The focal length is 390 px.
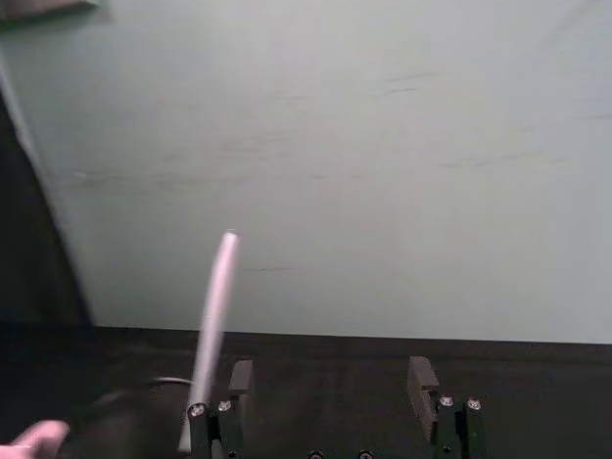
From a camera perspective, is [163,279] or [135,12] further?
[163,279]

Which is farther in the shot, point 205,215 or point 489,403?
point 205,215

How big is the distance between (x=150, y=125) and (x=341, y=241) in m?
0.43

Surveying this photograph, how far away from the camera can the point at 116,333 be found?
51.4 centimetres

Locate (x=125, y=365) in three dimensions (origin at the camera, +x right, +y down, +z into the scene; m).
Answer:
(-0.210, 0.159, 0.446)

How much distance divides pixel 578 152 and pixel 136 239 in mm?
844

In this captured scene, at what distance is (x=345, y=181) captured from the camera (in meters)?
0.69

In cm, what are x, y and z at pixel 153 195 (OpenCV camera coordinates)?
(-31.5, -7.1, 79.3)

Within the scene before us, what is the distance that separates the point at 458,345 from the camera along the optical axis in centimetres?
40.4

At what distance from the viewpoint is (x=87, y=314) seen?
91.9 cm

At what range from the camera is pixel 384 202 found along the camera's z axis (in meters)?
0.69

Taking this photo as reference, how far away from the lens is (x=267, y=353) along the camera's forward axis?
1.429ft

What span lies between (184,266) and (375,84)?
534 millimetres

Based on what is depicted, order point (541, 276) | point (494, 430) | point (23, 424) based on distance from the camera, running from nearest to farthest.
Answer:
point (494, 430), point (23, 424), point (541, 276)

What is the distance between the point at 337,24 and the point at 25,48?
612 mm

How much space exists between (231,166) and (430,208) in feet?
1.23

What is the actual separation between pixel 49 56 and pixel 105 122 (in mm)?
159

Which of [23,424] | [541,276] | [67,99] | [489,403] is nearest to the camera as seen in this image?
[489,403]

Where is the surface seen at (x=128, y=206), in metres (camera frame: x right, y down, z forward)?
(-0.377, -0.048, 0.816)

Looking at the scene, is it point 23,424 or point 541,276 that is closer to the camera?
point 23,424

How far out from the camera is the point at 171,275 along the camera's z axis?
0.85 meters

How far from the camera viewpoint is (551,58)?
1.861 feet

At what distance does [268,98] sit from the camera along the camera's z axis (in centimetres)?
67.7
